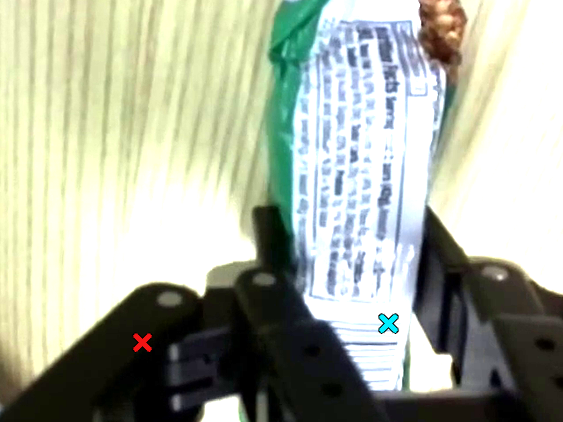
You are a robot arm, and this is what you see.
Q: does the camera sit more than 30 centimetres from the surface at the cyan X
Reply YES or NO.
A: NO
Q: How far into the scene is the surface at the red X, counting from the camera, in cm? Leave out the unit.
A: 10.6
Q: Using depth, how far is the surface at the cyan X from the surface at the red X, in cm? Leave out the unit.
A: 6.6
